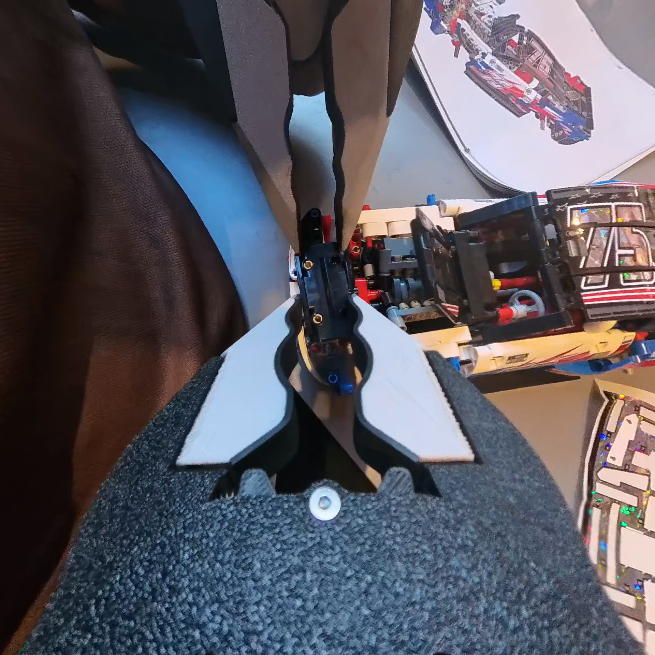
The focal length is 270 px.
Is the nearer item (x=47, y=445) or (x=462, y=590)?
(x=462, y=590)

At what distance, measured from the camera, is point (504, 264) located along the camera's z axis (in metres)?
0.200

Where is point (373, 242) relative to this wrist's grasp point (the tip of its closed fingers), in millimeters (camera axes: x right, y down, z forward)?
(29, -38, 17)

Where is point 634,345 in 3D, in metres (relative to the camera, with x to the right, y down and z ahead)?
(0.177, 0.011, 0.159)

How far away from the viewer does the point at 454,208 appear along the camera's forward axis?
16.4 centimetres

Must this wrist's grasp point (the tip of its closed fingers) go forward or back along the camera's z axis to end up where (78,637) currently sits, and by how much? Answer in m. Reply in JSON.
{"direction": "back", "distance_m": 0.116}

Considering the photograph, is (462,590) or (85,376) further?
(85,376)

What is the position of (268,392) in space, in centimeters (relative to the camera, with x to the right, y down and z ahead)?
(-1.7, 1.9, 8.0)

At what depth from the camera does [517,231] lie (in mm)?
180

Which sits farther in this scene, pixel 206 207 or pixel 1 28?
pixel 206 207

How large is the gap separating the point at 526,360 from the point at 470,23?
29.9 centimetres

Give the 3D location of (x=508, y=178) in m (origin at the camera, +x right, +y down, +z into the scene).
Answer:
(0.148, -0.121, 0.224)

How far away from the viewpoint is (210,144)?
8.40 inches

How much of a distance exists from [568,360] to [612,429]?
0.080 meters

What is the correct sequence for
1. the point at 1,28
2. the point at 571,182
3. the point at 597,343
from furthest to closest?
the point at 571,182, the point at 597,343, the point at 1,28

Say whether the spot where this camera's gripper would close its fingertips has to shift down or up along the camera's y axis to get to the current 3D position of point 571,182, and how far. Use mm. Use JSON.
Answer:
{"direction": "up", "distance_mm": 107}

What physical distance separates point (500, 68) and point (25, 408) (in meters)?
0.390

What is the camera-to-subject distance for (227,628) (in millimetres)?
38

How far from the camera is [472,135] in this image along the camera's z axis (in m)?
0.229

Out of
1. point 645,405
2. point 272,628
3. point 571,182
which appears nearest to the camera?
point 272,628

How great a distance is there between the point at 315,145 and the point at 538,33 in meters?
0.238

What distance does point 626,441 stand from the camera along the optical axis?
190mm

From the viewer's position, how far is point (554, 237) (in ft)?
0.475

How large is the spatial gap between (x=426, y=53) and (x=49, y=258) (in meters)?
0.300

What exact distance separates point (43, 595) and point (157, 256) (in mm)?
149

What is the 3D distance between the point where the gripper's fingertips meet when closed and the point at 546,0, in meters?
0.370

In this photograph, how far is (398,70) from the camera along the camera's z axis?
11.8cm
